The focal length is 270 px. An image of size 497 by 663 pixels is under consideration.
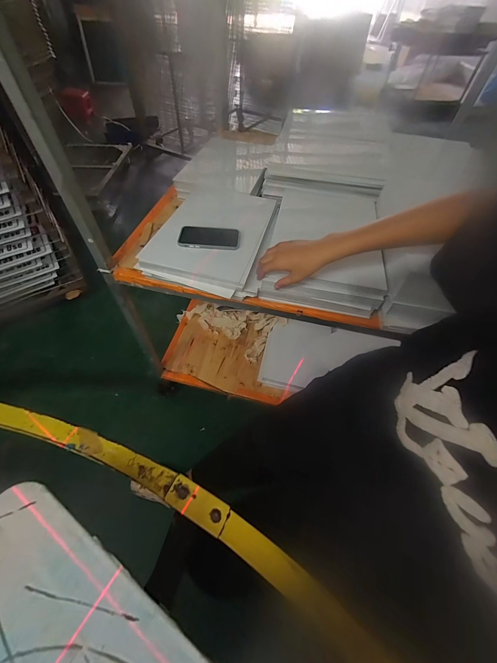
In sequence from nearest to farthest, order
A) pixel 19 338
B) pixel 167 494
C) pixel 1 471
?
pixel 167 494 → pixel 19 338 → pixel 1 471

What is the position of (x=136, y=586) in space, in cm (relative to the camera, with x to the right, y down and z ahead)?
(-11.4, 25.4, 30.3)

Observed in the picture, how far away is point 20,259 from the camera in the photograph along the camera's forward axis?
1.183m

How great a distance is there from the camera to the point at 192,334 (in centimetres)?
130.8

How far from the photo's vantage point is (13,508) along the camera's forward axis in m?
0.328

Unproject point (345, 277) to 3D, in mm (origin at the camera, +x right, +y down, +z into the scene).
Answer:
(198, -118, 550)

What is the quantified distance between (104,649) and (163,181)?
2.728 meters

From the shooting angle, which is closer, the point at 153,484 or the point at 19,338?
the point at 153,484

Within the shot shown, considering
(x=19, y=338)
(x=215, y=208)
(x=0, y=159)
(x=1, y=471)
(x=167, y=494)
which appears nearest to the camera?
(x=167, y=494)

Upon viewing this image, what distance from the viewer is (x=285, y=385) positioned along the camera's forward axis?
3.683 feet

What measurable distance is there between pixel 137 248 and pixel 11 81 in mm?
389

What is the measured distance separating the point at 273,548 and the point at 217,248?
55.8 centimetres

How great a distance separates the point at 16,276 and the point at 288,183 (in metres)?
1.292

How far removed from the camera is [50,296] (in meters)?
1.375

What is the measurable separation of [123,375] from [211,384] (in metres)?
0.530

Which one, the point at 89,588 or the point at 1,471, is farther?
the point at 1,471

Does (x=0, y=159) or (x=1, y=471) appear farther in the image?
(x=1, y=471)

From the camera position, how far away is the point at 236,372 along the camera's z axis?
1.214 m

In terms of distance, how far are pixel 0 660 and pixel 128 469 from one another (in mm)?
224

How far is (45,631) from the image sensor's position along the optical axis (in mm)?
282

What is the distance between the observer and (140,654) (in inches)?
11.03

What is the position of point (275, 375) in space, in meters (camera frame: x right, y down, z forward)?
(0.111, 0.161, 1.127)

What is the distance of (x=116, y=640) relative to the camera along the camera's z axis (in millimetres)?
283
